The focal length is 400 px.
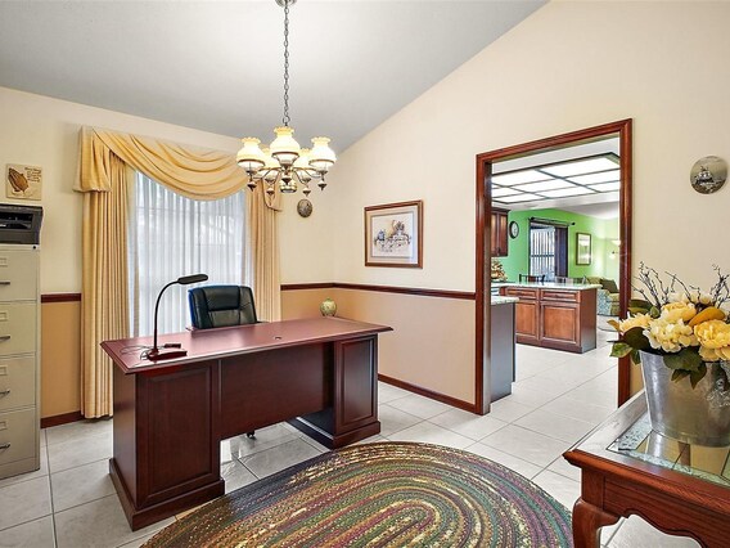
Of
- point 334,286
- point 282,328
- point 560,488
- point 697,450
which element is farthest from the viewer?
point 334,286

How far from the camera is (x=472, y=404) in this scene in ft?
11.3

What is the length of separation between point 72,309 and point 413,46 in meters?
3.36

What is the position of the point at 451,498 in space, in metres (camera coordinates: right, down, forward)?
(0.47, 1.21, 2.17)

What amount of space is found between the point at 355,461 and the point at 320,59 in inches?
114

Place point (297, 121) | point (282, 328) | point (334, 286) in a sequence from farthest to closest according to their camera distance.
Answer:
point (334, 286) → point (297, 121) → point (282, 328)

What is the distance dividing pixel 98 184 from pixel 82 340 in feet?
4.03

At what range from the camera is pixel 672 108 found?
239 centimetres

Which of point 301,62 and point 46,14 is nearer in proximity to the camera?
point 46,14

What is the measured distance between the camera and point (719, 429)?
1.11m

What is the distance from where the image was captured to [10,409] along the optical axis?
7.85 ft

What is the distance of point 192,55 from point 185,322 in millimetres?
2254

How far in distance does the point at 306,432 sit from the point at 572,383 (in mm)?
2868

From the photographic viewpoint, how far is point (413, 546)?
5.96 feet

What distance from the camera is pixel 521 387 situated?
4.12 metres

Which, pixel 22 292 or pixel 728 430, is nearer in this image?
pixel 728 430

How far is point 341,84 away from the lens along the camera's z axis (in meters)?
3.42

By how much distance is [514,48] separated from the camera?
3113 mm

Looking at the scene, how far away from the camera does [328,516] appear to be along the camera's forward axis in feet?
6.62

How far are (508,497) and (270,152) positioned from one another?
2.31 m

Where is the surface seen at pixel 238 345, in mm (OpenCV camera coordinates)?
(-737, 415, 2323)

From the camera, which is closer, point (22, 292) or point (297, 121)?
point (22, 292)

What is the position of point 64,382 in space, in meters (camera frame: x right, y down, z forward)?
(-2.35, 0.85, 3.11)
